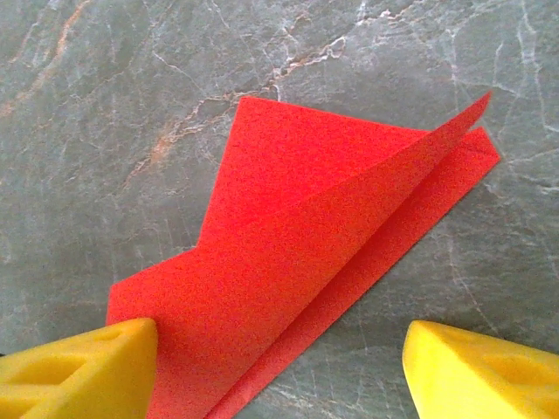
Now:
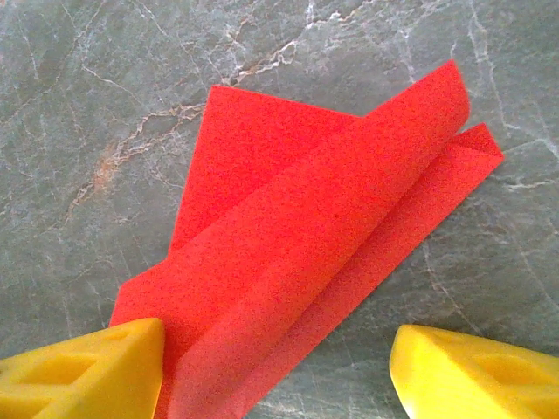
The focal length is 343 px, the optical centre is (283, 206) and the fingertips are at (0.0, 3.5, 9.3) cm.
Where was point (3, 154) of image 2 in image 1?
[78, 127]
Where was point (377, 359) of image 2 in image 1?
[391, 346]
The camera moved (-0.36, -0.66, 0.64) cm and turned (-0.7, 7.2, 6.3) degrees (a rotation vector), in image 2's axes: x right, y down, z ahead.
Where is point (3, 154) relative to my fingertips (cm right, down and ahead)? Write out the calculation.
In image 1: (78, 127)
Lens distortion: small
Corrected for the turn = (78, 127) rotated by (0.7, -7.2, -6.3) degrees = (5, 143)
Shift in y = 143 − 154 = -11 px
Pixels from centre = 143 − 206 = -63 px
Depth = (focal length × move down − pixels from centre × move ahead) / shift = (343 × (-0.66) − (-63) × 0.64) / (-11) = (-226.38 − (-40.32)) / (-11) = -186.06 / (-11) = 16.9 cm
Right of the camera ≈ -14.0 cm
Down from the camera ≈ -2.6 cm
Offset = (right, down, depth) − fingertips = (-14.0, -2.6, 16.9) − (0.0, 3.5, 9.3) = (-14.0, -6.1, 7.6) cm
Between the fingers? no
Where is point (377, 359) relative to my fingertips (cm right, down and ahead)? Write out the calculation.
In image 1: (391, 346)
Lens distortion: small
Corrected for the turn = (391, 346) rotated by (0.7, -7.2, -6.3) degrees = (359, 327)
Shift in y = 327 − 359 = -32 px
Pixels from centre = 327 − 206 = 121 px
Depth = (focal length × move down − pixels from centre × move ahead) / shift = (343 × (-0.66) − 121 × 0.64) / (-32) = (-226.38 − 77.44) / (-32) = -303.82 / (-32) = 9.5 cm
Right of the camera = (x − centre x) × depth / focal length = (377 − 283) × 9.5 / 343 = 2.6 cm
Down from the camera = (y − centre y) × depth / focal length = (359 − 206) × 9.5 / 343 = 4.2 cm
Offset = (right, down, depth) − fingertips = (2.6, 4.2, 9.5) − (0.0, 3.5, 9.3) = (2.6, 0.7, 0.2) cm
Between the fingers? maybe
